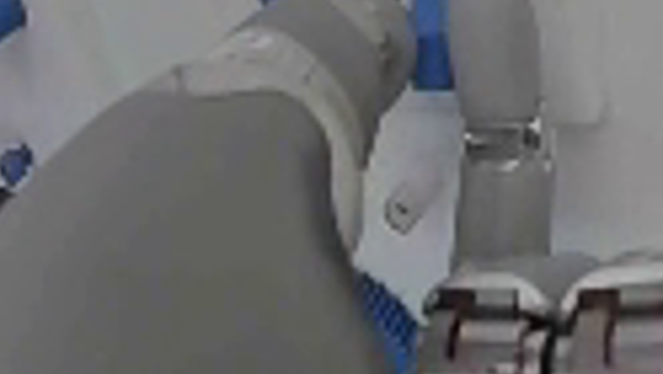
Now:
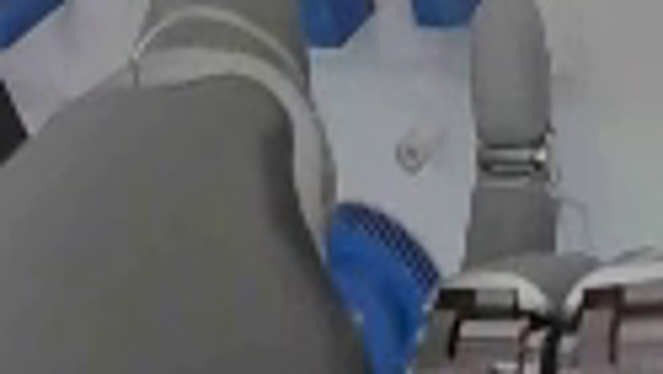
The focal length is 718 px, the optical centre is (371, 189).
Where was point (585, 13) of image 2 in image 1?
[614, 48]
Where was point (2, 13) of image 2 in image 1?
out of view
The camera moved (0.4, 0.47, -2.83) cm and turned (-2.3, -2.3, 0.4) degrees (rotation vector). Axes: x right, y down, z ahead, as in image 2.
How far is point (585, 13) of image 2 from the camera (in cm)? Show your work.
Match in image 1: (614, 48)
Lens distortion: too large to triangulate
Estimated depth: about 17.1 cm
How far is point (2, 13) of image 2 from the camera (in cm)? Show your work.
Match in image 1: out of view, so can't triangulate
Estimated depth: about 24.7 cm
